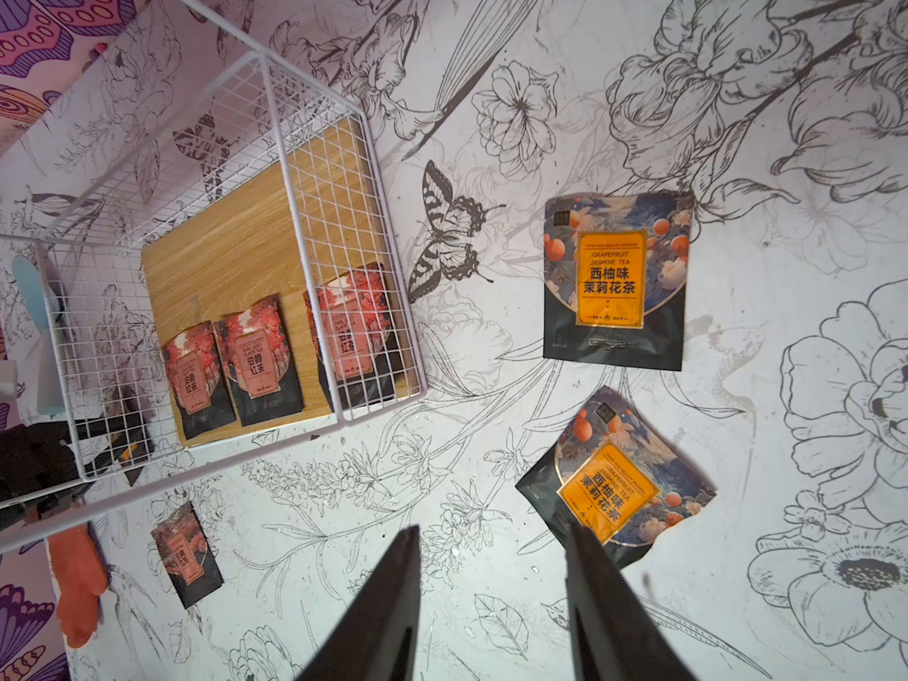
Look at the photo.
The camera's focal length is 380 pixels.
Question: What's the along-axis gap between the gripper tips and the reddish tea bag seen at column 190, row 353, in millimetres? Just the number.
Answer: 245

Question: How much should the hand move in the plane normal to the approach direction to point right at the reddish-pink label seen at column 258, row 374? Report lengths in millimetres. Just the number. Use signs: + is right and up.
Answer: (-199, -85)

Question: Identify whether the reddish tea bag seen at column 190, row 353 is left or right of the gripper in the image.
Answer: left

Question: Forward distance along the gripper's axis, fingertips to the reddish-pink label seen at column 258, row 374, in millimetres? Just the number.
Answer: 210

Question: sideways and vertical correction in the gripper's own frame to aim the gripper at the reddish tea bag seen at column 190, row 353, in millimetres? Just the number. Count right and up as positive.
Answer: (-283, -86)

